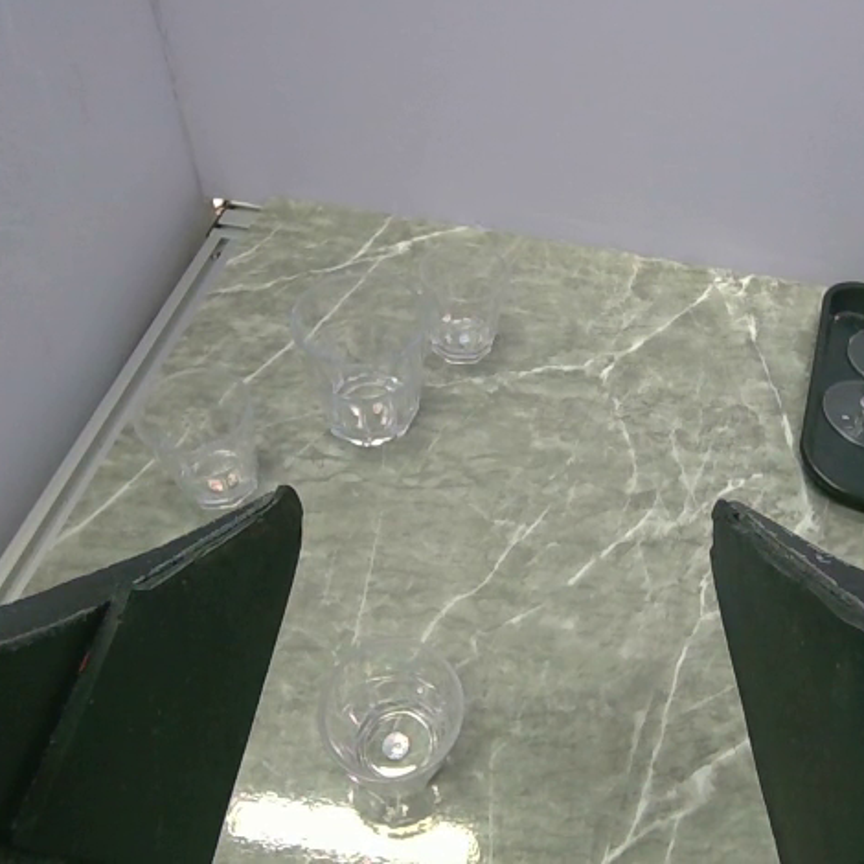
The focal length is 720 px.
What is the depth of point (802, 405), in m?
0.56
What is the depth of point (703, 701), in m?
0.41
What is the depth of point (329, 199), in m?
0.66
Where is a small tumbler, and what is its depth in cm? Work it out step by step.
Location: (193, 421)
Edges: (145, 443), (255, 435)
Span in the image = sqrt((255 - 145)**2 + (443 - 435)**2) = 110 px
Actual span ~ 6.9 cm
Distance from the camera = focal length * actual span / span in the image = 720 * 6.9 / 110 = 45.2 cm
